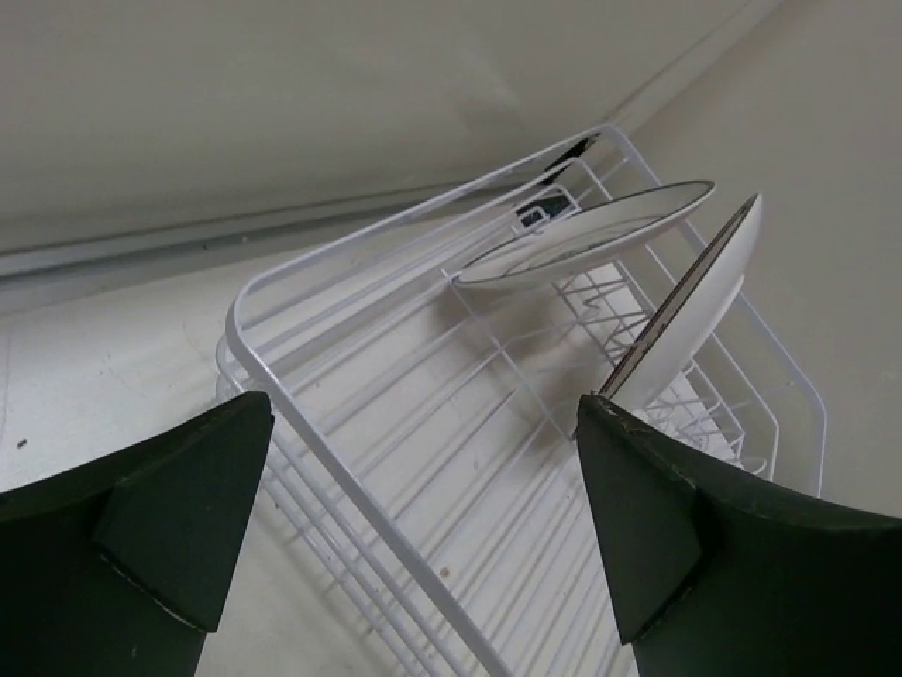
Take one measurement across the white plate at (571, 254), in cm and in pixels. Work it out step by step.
Real size ≈ 16.5 cm
Edges: (461, 285), (708, 196)
Size in the image = √((708 - 461)² + (285 - 196)²) = 263 px
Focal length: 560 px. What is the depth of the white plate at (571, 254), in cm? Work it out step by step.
Distance = focal length · real size / size in the image = 560 · 16.5 / 263 = 35.1 cm
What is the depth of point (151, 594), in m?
0.091
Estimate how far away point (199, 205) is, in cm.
31.3
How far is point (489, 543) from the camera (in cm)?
34.4
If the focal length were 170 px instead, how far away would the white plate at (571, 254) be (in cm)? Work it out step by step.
Distance = focal length · real size / size in the image = 170 · 16.5 / 263 = 10.7 cm
